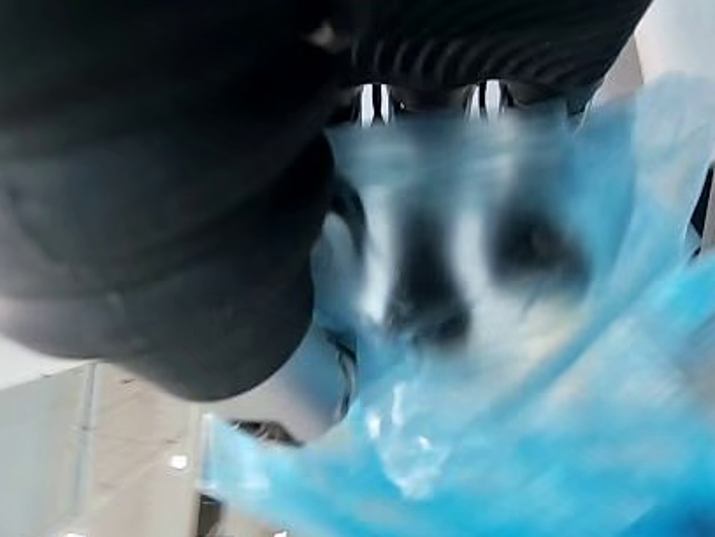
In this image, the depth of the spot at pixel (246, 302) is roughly 7 centimeters.
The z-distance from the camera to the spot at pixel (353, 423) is 13 centimeters.
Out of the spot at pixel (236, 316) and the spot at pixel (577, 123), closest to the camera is the spot at pixel (236, 316).
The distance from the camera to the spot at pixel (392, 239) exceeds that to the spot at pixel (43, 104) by 7 centimeters.
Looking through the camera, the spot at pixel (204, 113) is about 5 centimeters away.
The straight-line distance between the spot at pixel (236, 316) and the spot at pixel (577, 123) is 7 centimeters.
